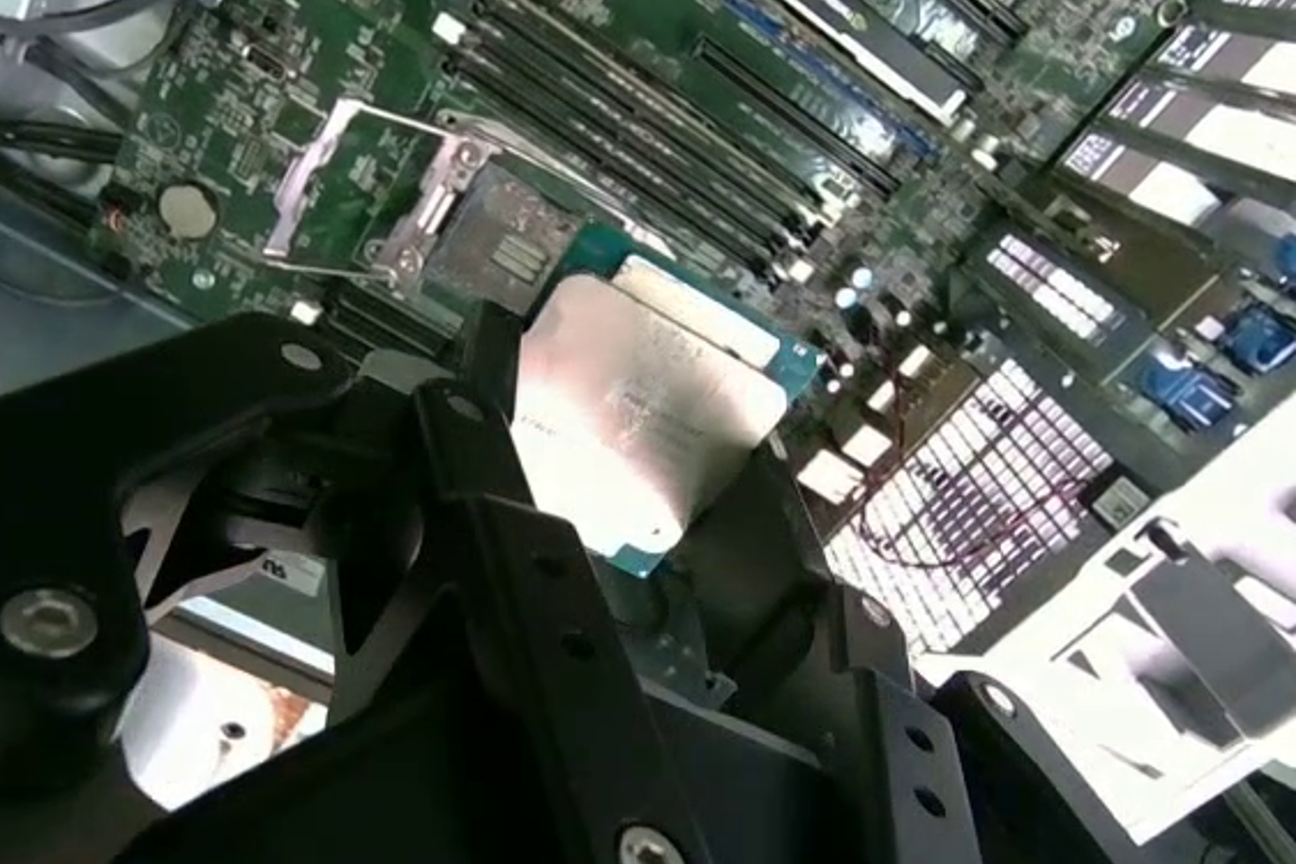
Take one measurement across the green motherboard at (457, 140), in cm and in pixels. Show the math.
True size: about 33.9 cm
Edges: (127, 140), (1064, 140)
Size in pixels = 1064 - 127 = 937 px
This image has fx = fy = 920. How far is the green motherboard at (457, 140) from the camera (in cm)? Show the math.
Distance from the camera = focal length * true size / size in pixels = 920 * 33.9 / 937 = 33.3 cm
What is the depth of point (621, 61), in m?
0.313
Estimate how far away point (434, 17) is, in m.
0.307
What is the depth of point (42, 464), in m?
0.074
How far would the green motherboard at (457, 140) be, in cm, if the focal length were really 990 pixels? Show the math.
Distance from the camera = focal length * true size / size in pixels = 990 * 33.9 / 937 = 35.8 cm
